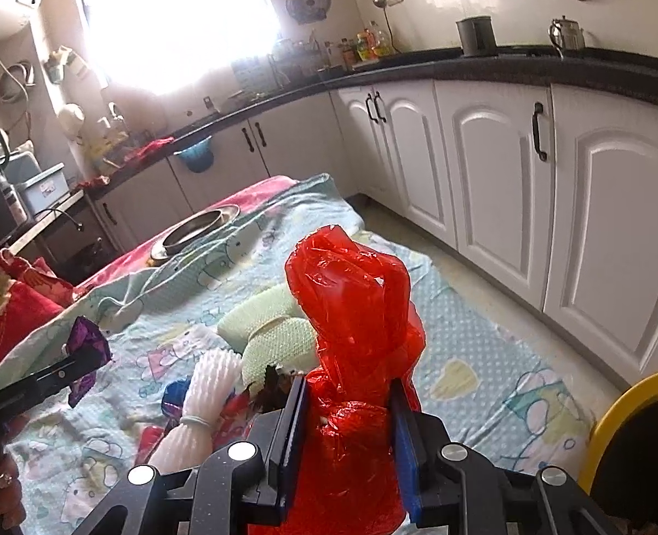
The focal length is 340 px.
viewer distance to the crumpled red plastic bag located at [350, 329] (cm) = 10.8
distance from point [350, 156] to point [348, 497] (cm) = 170.7
the purple wrapper located at [89, 348] depth estimate (cm) = 20.2
viewer distance to the yellow-rimmed bin located at [624, 411] (cm) = 17.7
point [194, 307] observed depth (cm) = 40.4
camera-to-point [572, 459] distance (cm) = 14.3
the yellow-rimmed bin located at [624, 411] → the crumpled red plastic bag located at [350, 329] length (cm) = 26.3
